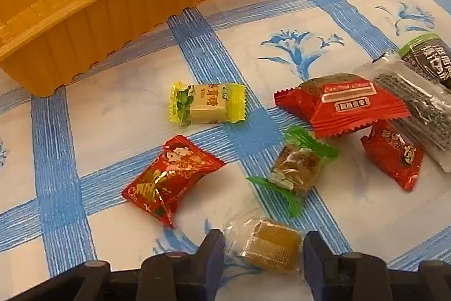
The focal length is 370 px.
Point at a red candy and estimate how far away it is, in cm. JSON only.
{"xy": [157, 191], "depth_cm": 17.2}
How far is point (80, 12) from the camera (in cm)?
19.9
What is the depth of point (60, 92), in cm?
23.5
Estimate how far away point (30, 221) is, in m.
0.177
